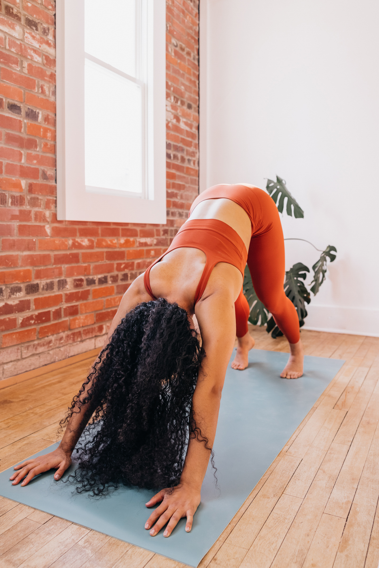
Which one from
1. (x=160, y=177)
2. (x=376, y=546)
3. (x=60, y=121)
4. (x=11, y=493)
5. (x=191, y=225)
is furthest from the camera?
(x=160, y=177)

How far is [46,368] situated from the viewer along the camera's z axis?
2.65 meters

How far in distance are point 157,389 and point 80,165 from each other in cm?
198

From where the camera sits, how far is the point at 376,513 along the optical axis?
1.29 m

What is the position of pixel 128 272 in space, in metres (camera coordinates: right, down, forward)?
(-0.48, -0.09, 3.45)

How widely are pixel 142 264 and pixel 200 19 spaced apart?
8.79 feet

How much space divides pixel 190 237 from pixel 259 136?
118 inches

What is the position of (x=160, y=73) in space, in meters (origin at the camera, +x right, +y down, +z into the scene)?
(-0.25, -1.81, 3.74)

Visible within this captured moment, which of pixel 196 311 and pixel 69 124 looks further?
pixel 69 124

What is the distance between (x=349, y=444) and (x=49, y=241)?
1.97 metres

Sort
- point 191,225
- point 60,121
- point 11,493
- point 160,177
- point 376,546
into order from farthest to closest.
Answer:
point 160,177
point 60,121
point 191,225
point 11,493
point 376,546

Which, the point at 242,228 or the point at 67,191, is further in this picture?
the point at 67,191

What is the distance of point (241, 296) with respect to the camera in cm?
257

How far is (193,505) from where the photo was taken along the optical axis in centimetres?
127

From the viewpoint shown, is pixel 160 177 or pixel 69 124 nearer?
pixel 69 124

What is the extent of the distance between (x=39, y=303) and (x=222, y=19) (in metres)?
3.51

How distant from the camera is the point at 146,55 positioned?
3.68 m

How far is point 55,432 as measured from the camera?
184 cm

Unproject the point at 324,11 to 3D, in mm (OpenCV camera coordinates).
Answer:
(1193, -2408, 3869)

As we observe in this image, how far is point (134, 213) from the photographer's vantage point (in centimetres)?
341

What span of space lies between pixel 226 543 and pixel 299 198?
339 cm

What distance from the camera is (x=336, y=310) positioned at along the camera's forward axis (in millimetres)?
3930

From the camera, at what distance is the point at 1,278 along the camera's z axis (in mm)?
2354
